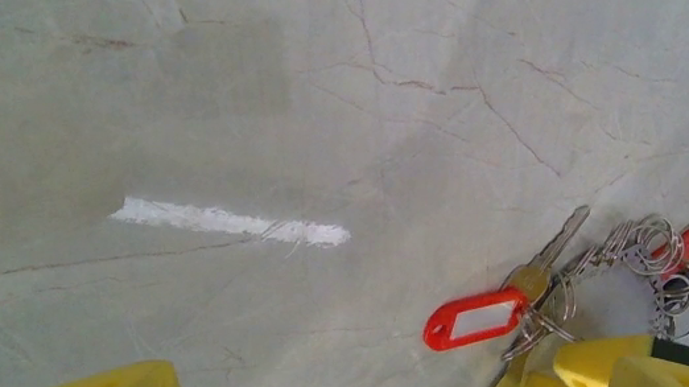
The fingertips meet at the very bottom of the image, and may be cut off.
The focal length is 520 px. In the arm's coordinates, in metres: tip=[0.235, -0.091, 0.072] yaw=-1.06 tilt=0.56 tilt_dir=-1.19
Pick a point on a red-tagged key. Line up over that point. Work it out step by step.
Red-tagged key: pixel (485, 316)
Going straight down, the gripper lands at: (273, 231)
Error right in the image ≈ 0.077 m
Error up in the image ≈ -0.066 m
Image right, in the arm's axes = (cos(yaw), sin(yaw)) = (cos(-1.06), sin(-1.06)) = (0.489, -0.872)
Image up, in the arm's axes = (-sin(yaw), cos(yaw)) = (0.872, 0.489)
Move = error right × image right + error up × image up = 0.077 × (0.489, -0.872) + (-0.066) × (0.872, 0.489) = (-0.020, -0.099) m
Target = tip + move = (0.235, -0.091) + (-0.020, -0.099) = (0.215, -0.190) m
Length of the move = √((-0.020)² + (-0.099)²) = 0.101 m
Lined up already (within 0.02 m)? 0.101 ≥ 0.02, so no
